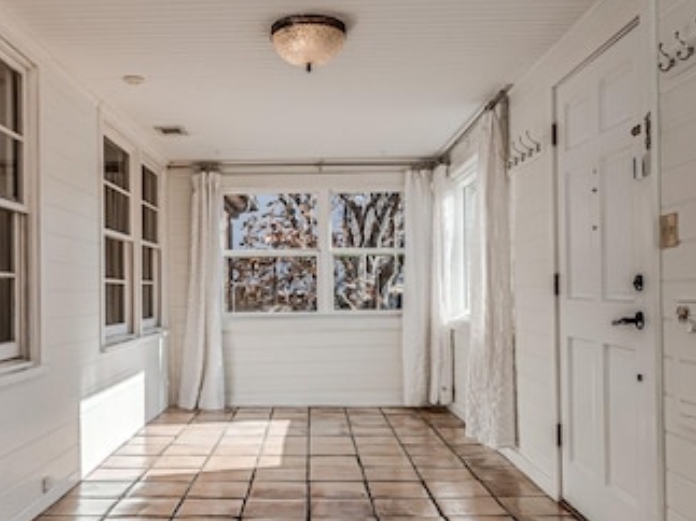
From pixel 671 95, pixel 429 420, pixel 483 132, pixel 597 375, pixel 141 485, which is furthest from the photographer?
pixel 429 420

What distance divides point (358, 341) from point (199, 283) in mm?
1572

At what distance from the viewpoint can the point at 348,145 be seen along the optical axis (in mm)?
5717

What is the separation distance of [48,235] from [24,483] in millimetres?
1215

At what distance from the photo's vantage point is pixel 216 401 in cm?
599

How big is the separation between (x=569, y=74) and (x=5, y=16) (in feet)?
8.56

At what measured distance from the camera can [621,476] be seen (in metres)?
2.82

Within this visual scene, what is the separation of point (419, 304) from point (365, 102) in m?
2.29

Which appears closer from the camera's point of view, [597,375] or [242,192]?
[597,375]

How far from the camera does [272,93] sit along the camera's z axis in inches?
167

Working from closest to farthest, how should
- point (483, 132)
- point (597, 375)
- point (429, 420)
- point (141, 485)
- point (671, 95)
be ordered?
point (671, 95) → point (597, 375) → point (141, 485) → point (483, 132) → point (429, 420)

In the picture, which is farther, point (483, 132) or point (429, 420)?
point (429, 420)

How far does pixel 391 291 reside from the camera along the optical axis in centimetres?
643

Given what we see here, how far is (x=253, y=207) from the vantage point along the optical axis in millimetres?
6410

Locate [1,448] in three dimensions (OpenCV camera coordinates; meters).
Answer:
(-1.47, 0.80, 2.73)

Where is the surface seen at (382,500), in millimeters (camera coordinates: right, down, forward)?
(168, 1215, 3349)

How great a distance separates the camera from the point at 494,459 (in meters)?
4.20

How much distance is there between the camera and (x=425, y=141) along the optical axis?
18.5ft

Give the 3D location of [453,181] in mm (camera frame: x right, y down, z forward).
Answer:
(880, -654, 5828)

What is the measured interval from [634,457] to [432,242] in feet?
11.7

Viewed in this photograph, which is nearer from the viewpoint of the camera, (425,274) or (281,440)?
(281,440)

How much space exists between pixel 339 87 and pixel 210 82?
77 centimetres

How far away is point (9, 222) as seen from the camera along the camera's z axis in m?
3.10
